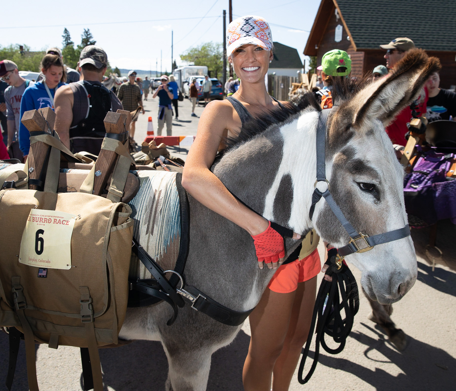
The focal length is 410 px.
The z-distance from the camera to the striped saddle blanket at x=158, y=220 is one hundred fifty centimetres.
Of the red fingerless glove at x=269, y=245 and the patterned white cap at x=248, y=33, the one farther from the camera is the patterned white cap.
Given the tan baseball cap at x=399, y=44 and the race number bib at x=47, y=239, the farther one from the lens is the tan baseball cap.
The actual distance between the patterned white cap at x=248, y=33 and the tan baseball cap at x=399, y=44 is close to two hundred eighteen centimetres.
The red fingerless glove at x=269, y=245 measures nine centimetres across.
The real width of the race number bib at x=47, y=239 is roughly seventeen centimetres.
